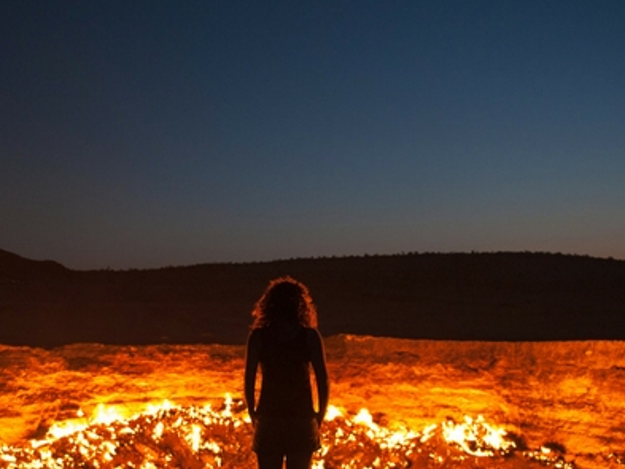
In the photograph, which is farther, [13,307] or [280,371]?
[13,307]

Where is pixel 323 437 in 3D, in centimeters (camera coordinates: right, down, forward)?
(12, 226, 822)

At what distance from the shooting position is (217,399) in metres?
8.41

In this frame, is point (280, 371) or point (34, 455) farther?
point (34, 455)

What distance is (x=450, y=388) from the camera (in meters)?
8.36

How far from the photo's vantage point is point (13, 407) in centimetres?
818

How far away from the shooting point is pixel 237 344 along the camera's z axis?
28.8 ft

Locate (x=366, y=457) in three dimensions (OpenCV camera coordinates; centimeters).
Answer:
(59, 247, 822)

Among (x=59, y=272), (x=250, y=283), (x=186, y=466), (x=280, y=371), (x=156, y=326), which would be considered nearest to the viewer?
(x=280, y=371)

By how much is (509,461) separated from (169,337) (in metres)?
4.45

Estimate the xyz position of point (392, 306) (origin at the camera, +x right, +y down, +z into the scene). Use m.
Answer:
(1.50, 1.37, 14.24)

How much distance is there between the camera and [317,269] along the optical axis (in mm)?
21276

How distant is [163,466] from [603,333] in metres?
6.25

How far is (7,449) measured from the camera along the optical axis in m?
8.16

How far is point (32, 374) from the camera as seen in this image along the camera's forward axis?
8.28 m

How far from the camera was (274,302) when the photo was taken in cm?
363

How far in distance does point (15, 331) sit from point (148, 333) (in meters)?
1.89

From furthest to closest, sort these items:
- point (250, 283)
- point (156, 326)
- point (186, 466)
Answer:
point (250, 283)
point (156, 326)
point (186, 466)

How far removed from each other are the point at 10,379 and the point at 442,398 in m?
4.92

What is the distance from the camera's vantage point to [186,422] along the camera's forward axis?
8.31 meters

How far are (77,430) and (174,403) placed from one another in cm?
113

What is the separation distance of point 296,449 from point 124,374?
5.30m

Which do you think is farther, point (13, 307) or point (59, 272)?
point (59, 272)
